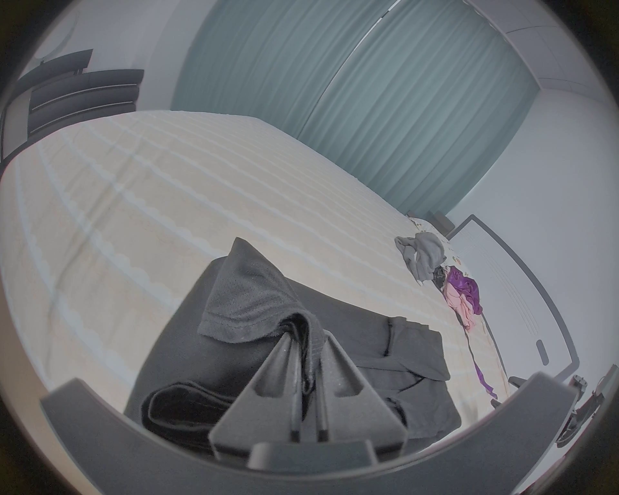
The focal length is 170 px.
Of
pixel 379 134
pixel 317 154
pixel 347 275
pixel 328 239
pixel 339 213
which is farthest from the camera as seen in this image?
pixel 379 134

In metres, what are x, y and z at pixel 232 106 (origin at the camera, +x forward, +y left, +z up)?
(1.224, 0.735, 1.356)

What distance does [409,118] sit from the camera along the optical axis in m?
1.06

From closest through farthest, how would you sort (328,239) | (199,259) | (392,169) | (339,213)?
(199,259), (328,239), (339,213), (392,169)

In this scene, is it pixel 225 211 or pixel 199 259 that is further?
pixel 225 211

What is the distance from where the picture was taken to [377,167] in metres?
1.38

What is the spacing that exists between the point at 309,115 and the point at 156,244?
157.7 cm

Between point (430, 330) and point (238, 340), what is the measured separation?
37.7cm

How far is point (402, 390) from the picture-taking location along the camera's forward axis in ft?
0.55

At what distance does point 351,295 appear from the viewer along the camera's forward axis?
0.27 metres

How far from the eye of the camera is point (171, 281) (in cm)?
13.6

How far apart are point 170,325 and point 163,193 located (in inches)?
7.73

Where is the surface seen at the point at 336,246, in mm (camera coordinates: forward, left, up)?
(343, -57, 4)

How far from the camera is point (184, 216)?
193 mm

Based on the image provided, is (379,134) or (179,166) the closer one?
(179,166)

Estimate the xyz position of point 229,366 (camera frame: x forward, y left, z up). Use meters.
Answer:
(0.110, 0.065, -0.096)

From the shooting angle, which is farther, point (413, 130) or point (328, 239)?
point (413, 130)

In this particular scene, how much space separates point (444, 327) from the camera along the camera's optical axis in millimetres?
374

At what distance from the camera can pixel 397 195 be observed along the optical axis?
1.49 metres

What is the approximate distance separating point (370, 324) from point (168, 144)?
0.54m

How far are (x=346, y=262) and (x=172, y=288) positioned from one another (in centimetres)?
28.1

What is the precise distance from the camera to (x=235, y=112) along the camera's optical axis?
4.130ft

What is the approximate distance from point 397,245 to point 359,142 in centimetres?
116.5
